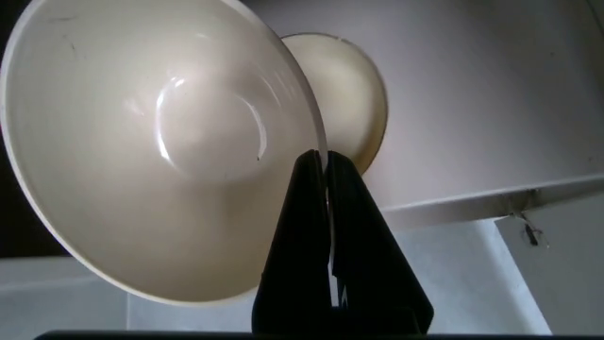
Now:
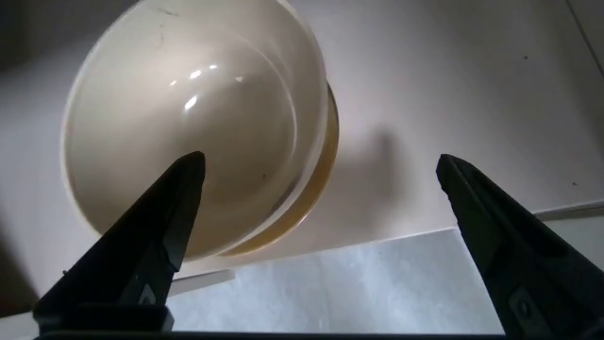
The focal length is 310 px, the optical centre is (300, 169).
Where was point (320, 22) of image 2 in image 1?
[373, 22]
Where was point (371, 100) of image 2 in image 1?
[416, 91]
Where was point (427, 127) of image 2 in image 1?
[465, 116]
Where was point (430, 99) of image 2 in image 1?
[469, 91]
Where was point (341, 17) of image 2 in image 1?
[391, 19]
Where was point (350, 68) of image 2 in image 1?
[398, 63]
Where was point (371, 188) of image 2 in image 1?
[413, 166]
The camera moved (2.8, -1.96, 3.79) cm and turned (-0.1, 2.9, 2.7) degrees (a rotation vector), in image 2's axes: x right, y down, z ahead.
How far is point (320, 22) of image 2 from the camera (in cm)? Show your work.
Match in image 1: (373, 22)
Lens distortion: small
Corrected for the turn = (373, 22) rotated by (0.1, -2.9, -2.7) degrees = (350, 20)
Disparity in x = 350 − 320 = 30 px
Pixels from centre = 350 − 300 = 50 px
Depth = (focal length × move right − pixels from centre × move ahead) / disparity = (310 × 2.8 − 50 × 3.79) / 30 = (868 − 189.5) / 30 = 678.5 / 30 = 22.6 cm
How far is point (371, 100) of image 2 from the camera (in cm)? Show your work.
Match in image 1: (416, 91)
Lens distortion: small
Corrected for the turn = (416, 91) rotated by (0.1, -2.9, -2.7) degrees = (395, 87)
Disparity in x = 395 − 371 = 24 px
Pixels from centre = 395 − 300 = 95 px
Depth = (focal length × move right − pixels from centre × move ahead) / disparity = (310 × 2.8 − 95 × 3.79) / 24 = (868 − 360.05) / 24 = 507.95 / 24 = 21.2 cm
